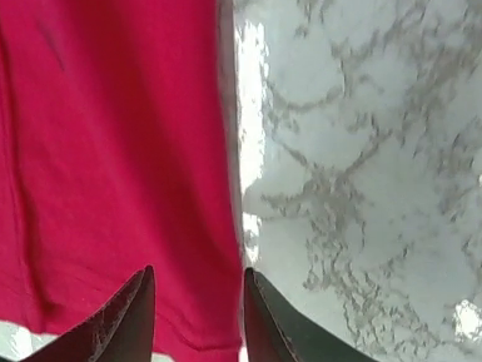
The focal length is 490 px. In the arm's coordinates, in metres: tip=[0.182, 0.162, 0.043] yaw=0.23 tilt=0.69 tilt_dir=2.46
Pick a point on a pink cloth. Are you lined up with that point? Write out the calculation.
Pink cloth: at (26, 54)
Spot straight below the gripper: (237, 245)
Error right in the picture ~ -0.092 m
Error up in the picture ~ 0.065 m
Picture right, in the arm's axes = (cos(yaw), sin(yaw)) = (cos(0.23), sin(0.23)) = (0.974, 0.228)
Picture up, in the arm's axes = (-sin(yaw), cos(yaw)) = (-0.228, 0.974)
Move = error right * picture right + error up * picture up = -0.092 * (0.974, 0.228) + 0.065 * (-0.228, 0.974) = (-0.104, 0.042) m
Goal = tip + move = (0.182, 0.162) + (-0.104, 0.042) = (0.078, 0.204) m
Distance to move = sqrt((-0.104)**2 + 0.042**2) = 0.112 m
Lined up (within 0.02 m)? 0.112 >= 0.02, so no
